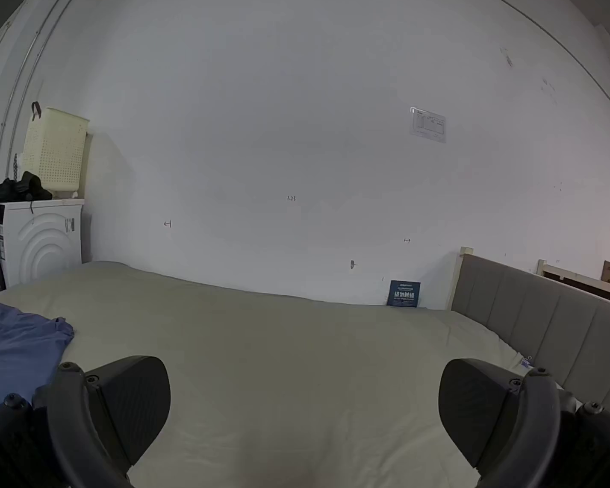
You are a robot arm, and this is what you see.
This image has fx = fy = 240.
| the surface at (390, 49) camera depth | 1.041 m |
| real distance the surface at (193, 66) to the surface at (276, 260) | 1.204 m |
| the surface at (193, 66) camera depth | 1.041 m |
